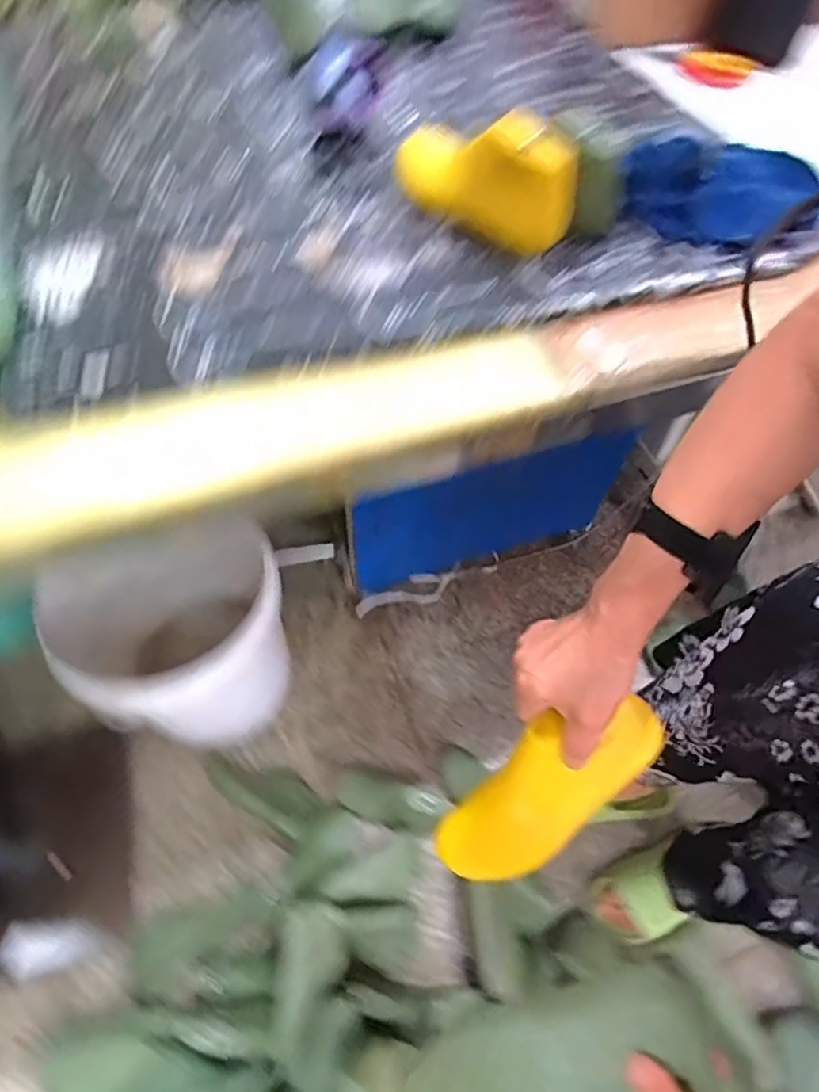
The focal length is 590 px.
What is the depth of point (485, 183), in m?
0.571
